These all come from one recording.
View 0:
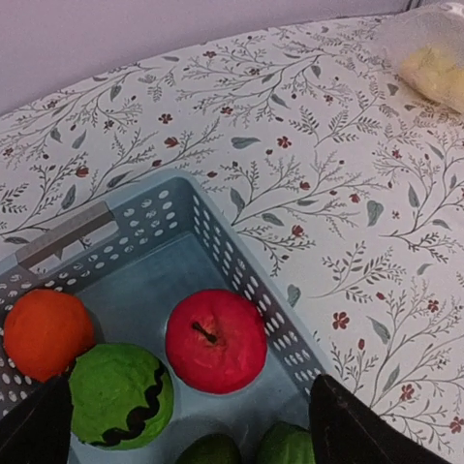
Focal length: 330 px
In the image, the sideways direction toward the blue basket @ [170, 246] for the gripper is left.
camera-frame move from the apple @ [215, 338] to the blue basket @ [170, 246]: 3 centimeters left, 5 centimeters up and 10 centimeters forward
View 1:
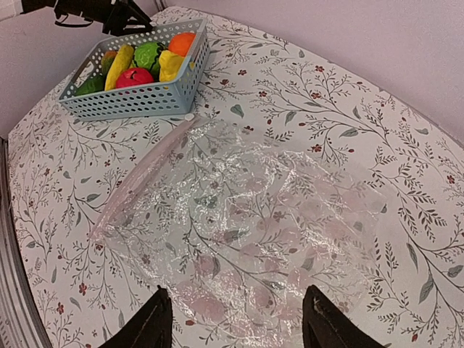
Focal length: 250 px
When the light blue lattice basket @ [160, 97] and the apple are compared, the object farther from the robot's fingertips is the apple.
